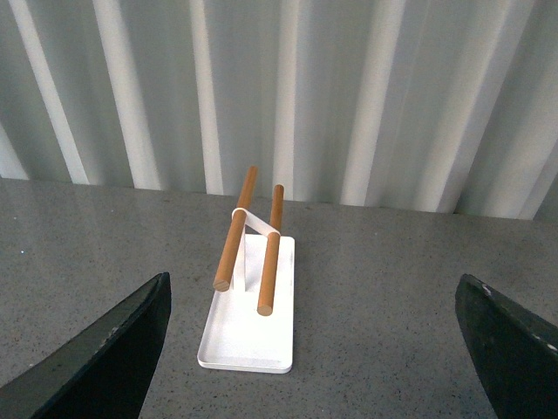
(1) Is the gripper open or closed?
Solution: It is open
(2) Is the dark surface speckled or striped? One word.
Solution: Speckled
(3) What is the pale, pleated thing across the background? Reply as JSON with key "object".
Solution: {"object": "curtain"}
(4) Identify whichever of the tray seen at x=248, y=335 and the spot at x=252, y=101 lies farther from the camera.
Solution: The spot at x=252, y=101
